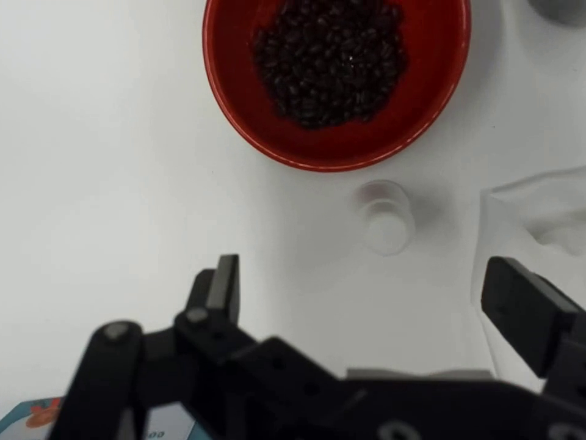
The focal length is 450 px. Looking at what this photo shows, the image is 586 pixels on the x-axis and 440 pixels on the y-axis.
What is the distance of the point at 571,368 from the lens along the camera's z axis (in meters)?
0.094

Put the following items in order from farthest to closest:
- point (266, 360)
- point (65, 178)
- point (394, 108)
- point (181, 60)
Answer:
point (65, 178)
point (181, 60)
point (394, 108)
point (266, 360)

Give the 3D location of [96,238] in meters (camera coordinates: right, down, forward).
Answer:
(-0.171, 0.016, 0.382)

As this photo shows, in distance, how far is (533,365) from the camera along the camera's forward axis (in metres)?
0.136

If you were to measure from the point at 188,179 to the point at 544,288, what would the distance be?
28.1cm

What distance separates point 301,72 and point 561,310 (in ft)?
0.803

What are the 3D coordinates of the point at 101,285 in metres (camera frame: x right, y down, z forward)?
(-0.170, 0.058, 0.391)

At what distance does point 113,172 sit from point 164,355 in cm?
29.5

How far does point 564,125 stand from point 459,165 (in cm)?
7.4

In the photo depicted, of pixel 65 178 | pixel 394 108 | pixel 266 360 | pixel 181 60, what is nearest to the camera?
pixel 266 360

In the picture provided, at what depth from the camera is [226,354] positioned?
99 millimetres

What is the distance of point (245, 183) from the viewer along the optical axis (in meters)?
0.357

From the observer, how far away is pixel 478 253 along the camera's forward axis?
0.341 metres

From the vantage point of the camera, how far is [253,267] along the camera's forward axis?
372 millimetres

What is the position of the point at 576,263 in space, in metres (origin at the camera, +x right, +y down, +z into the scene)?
(0.179, 0.027, 0.291)

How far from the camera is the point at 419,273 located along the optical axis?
0.356 metres

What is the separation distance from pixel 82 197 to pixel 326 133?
0.213m

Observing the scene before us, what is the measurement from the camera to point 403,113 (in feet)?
1.011

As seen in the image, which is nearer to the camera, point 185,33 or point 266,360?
point 266,360

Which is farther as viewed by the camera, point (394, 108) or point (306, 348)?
point (306, 348)

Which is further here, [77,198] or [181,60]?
[77,198]

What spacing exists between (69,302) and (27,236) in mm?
69

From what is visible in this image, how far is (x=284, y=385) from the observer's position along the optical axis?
0.085 meters
